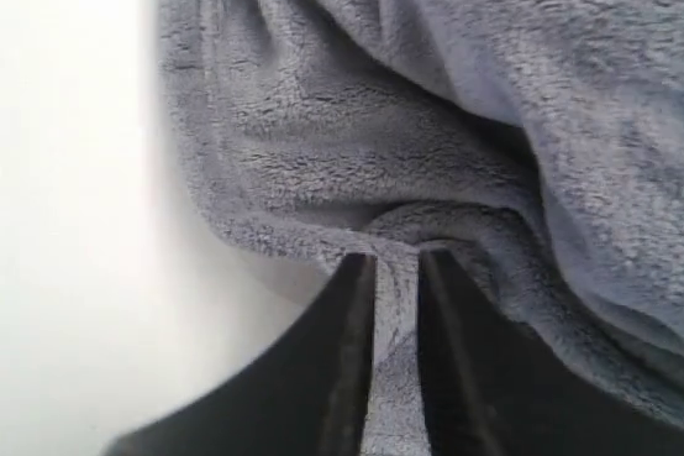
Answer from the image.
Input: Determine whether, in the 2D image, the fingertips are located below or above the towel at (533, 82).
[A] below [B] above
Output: A
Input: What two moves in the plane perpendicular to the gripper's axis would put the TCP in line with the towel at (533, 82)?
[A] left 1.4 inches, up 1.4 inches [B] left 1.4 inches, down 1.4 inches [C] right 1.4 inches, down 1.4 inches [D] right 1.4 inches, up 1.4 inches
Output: D
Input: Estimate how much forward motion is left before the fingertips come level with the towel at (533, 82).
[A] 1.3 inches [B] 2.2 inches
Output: B
